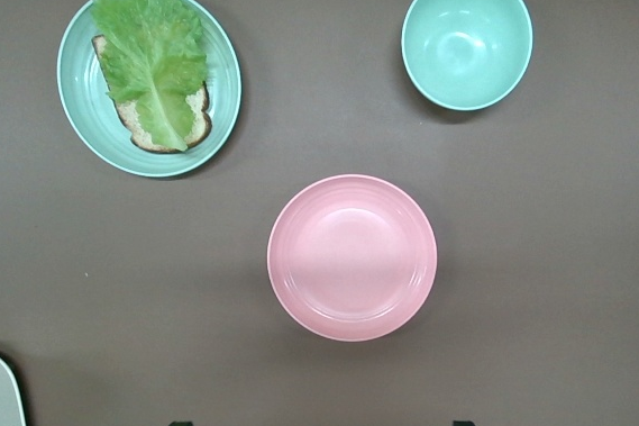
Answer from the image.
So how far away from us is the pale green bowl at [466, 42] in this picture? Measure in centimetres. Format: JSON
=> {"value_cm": 47.4}
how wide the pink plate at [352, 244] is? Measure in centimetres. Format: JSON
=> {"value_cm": 19.4}
